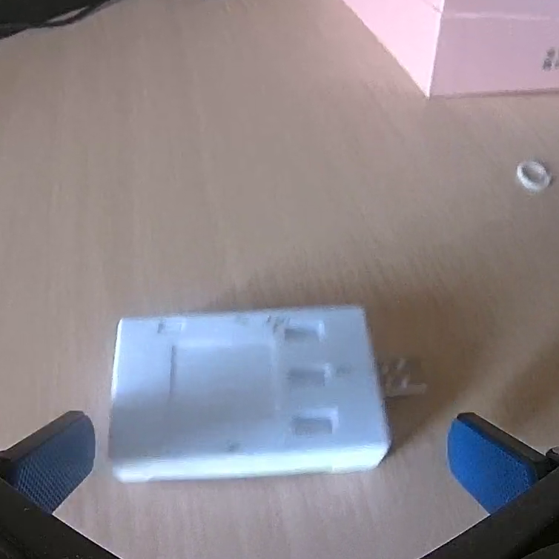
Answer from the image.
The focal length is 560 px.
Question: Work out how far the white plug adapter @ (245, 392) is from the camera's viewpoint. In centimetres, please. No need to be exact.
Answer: Looks like 16 cm.

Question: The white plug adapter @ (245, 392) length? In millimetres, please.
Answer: I'd guess 78 mm.

